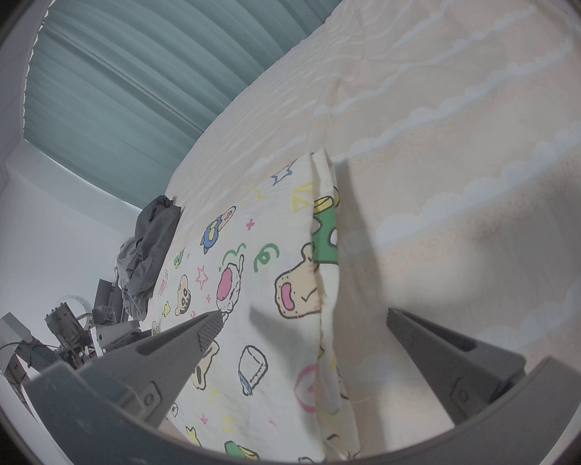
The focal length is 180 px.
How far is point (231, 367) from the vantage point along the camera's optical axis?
103 mm

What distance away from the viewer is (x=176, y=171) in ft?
4.215

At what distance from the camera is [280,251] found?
0.325 ft

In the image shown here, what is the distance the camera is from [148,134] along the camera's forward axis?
1.262 metres

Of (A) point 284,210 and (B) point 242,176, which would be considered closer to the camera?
(A) point 284,210

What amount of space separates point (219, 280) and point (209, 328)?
0.065 meters

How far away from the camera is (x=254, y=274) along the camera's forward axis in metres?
0.110

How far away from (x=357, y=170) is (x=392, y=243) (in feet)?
0.212

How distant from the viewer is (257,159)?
25.2 centimetres

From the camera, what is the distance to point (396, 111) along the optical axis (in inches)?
4.69

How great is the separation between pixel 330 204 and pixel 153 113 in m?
1.879

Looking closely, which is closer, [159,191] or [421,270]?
[421,270]

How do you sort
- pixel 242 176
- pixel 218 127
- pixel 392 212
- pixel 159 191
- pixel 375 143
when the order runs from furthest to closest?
pixel 159 191 → pixel 218 127 → pixel 242 176 → pixel 375 143 → pixel 392 212

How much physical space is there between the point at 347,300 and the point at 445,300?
0.055 m

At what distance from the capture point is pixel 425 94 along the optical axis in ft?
0.331

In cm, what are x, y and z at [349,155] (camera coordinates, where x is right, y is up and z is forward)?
(5.0, 6.5, 13.7)

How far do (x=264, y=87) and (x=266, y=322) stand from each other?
71.9 centimetres

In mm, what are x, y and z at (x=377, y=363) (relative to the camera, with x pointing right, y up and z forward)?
(45, -71, 75)

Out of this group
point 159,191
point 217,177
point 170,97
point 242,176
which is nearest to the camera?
point 242,176

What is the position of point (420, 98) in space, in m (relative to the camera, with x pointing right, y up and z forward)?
(0.112, 0.116, 0.104)

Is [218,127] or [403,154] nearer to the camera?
[403,154]

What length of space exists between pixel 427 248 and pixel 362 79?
0.690ft

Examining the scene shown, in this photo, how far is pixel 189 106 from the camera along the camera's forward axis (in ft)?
3.794
